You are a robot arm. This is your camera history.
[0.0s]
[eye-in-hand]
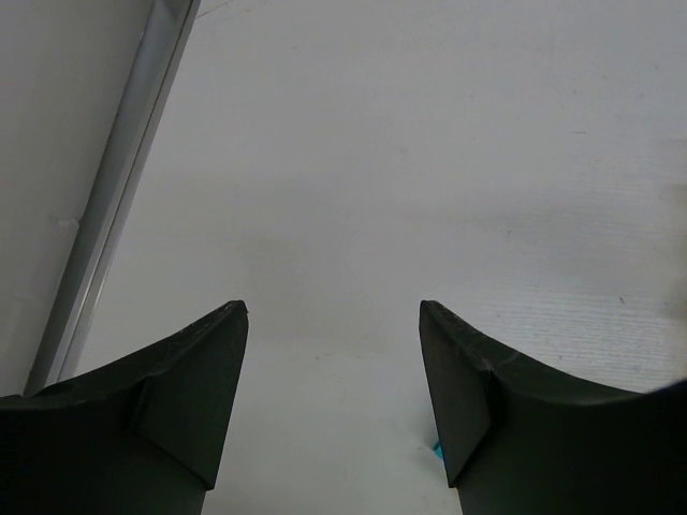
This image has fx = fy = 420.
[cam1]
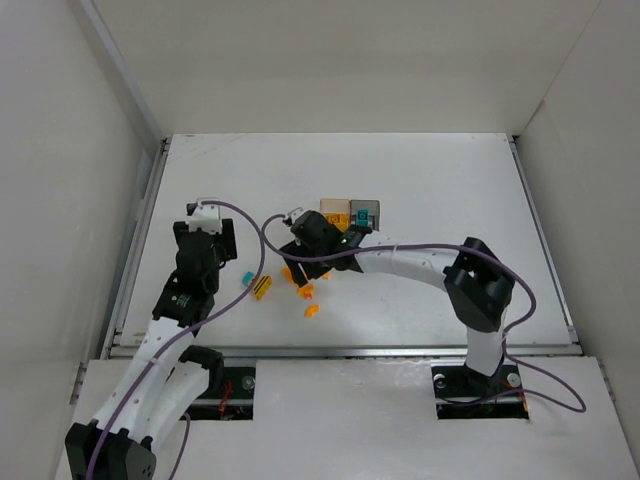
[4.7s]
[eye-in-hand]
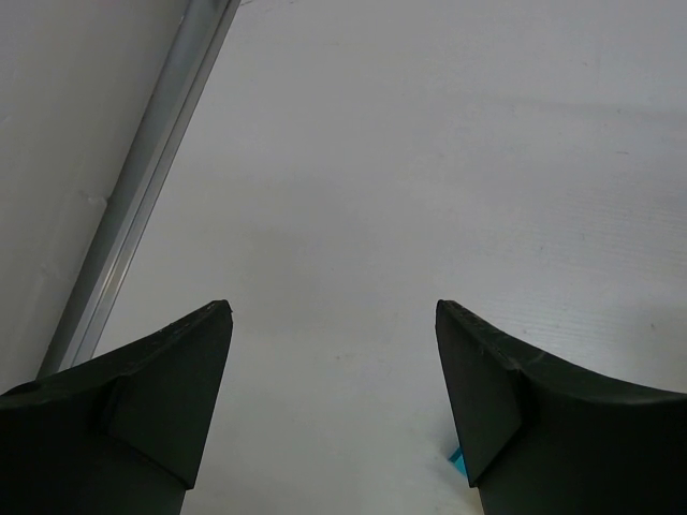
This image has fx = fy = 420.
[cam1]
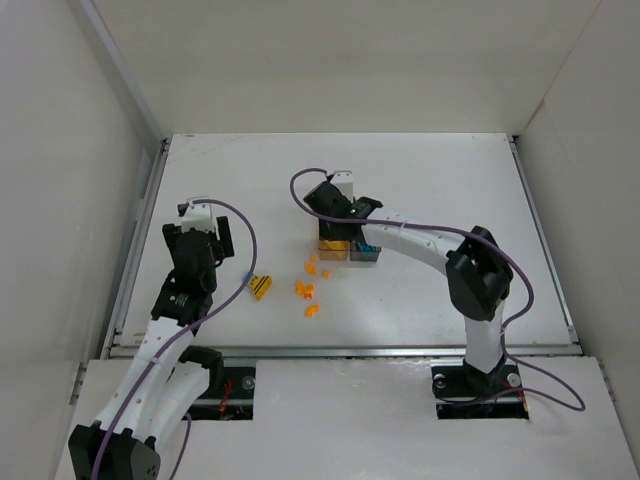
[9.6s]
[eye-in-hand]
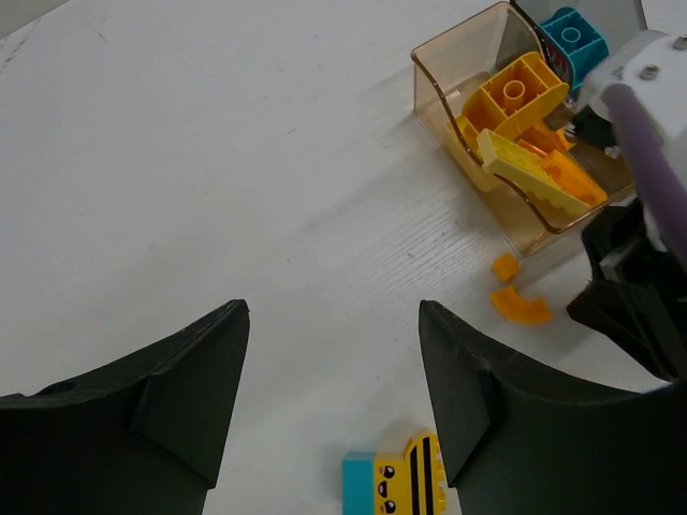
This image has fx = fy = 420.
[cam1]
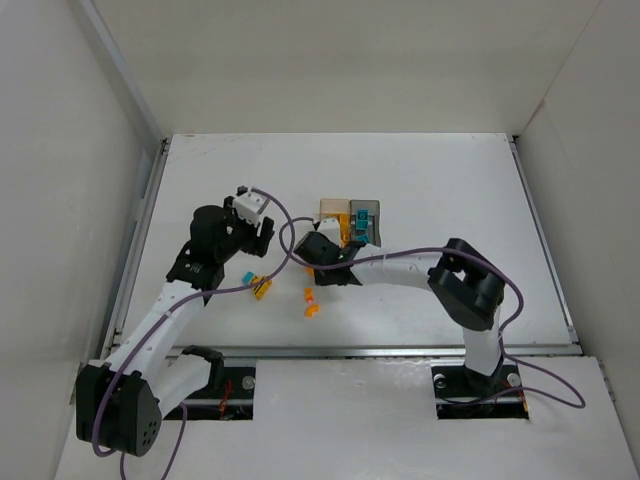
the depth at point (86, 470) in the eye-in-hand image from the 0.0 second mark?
Around 2.4 in
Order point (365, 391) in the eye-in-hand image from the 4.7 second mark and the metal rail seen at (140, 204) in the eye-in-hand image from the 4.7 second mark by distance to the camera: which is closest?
Point (365, 391) in the eye-in-hand image from the 4.7 second mark
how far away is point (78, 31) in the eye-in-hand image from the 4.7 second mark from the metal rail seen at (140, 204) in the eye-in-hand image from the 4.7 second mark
Around 6.3 in
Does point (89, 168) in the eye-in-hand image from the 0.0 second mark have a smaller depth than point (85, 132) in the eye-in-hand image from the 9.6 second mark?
No
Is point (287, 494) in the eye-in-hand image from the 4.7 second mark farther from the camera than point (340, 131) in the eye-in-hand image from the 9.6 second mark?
No
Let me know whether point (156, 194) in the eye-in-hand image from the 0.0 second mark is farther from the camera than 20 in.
No
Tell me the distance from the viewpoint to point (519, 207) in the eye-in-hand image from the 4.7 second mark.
Around 13.5 in
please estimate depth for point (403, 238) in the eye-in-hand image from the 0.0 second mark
Around 13.5 in
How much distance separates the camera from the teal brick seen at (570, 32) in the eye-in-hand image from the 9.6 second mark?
Around 12.0 in
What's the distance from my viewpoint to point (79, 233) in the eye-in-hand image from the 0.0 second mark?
Around 18.0 in
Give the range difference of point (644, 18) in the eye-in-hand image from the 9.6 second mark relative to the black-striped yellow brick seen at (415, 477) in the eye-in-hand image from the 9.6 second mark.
Around 4.0 in
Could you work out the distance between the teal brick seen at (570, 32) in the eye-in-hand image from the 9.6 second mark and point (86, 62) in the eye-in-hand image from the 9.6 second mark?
Around 16.9 in
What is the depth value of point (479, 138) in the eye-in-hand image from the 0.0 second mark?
Around 14.4 in
